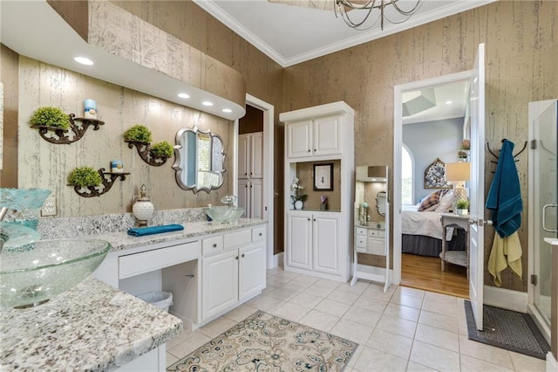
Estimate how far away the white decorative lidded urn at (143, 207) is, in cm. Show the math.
Edges: (143, 184), (138, 226)
Actual size ~ 37.2 cm
Size in the image = sqrt((143 - 138)**2 + (226 - 184)**2) = 42 px
Focal length ~ 260 px
Depth = focal length * actual size / size in the image = 260 * 37.2 / 42 = 230.3 cm
